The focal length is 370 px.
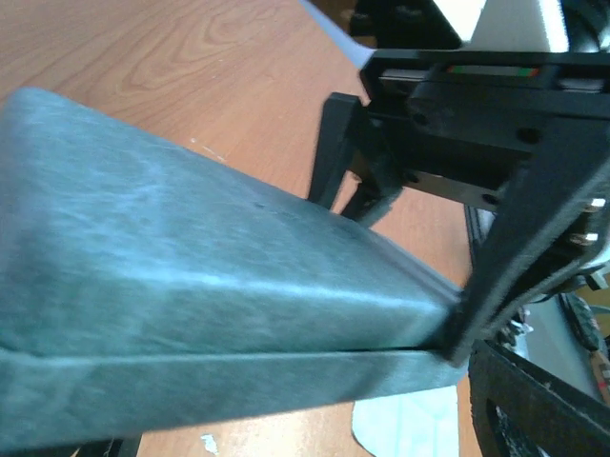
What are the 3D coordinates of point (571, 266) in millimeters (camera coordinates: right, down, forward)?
(94, 13, 129)

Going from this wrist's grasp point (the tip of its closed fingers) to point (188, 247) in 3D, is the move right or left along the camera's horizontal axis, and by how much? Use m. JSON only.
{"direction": "left", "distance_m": 0.018}

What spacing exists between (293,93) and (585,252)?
0.411 metres

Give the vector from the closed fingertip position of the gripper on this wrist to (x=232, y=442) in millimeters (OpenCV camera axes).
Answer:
(-42, 88, 119)

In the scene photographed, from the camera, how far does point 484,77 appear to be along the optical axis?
0.125 m

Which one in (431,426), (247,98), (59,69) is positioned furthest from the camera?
(247,98)

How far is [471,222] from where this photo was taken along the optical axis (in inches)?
28.49

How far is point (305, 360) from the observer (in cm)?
7.1

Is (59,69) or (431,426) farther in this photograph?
(431,426)

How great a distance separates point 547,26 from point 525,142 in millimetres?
35

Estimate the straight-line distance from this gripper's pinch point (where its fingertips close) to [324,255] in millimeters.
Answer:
29

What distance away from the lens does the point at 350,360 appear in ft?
0.268

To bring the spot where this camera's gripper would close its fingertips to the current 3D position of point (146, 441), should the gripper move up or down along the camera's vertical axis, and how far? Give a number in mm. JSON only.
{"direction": "down", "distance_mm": 71}

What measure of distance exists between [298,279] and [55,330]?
0.124 feet

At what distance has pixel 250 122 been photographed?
1.248ft

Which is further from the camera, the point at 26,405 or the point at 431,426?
the point at 431,426

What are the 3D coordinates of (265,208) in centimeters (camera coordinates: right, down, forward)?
(-1.0, -0.6, 10.0)

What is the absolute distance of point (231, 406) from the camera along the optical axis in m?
0.064

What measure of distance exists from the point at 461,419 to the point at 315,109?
40.7cm

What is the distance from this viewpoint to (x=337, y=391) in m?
0.085

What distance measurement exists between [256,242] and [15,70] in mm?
254

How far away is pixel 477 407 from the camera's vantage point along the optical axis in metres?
0.088

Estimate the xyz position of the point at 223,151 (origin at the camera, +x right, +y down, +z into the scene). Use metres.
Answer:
(-0.069, -0.069, 0.331)

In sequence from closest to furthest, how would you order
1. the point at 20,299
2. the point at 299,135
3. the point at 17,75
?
the point at 20,299 < the point at 17,75 < the point at 299,135

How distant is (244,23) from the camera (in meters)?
0.480

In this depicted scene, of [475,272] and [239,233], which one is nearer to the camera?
[239,233]

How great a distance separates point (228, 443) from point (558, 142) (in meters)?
0.215
